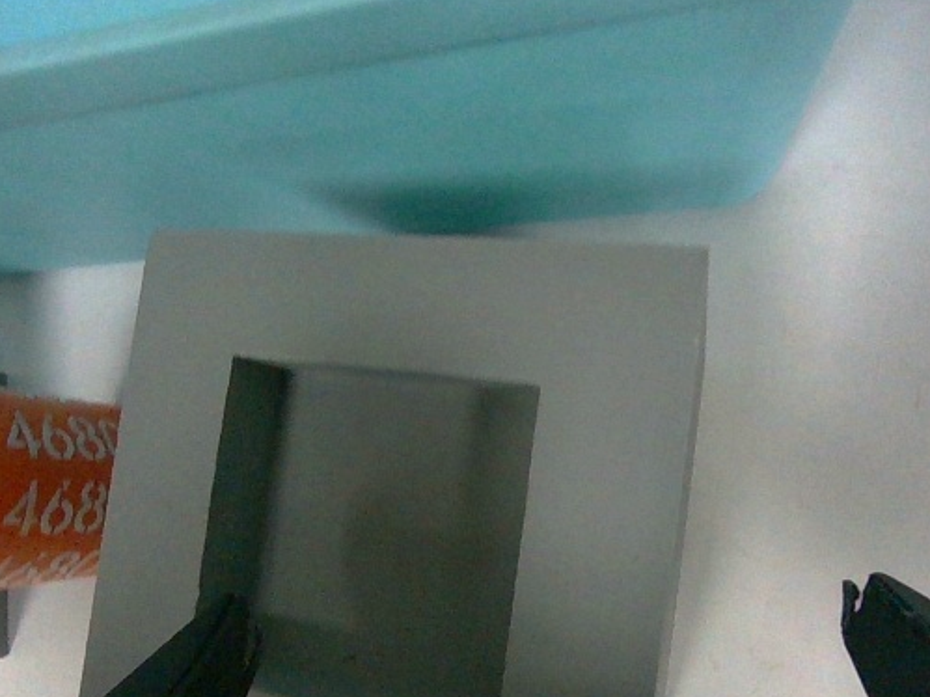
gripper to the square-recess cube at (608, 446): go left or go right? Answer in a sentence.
The square-recess cube at (608, 446) is positioned to the gripper's right.
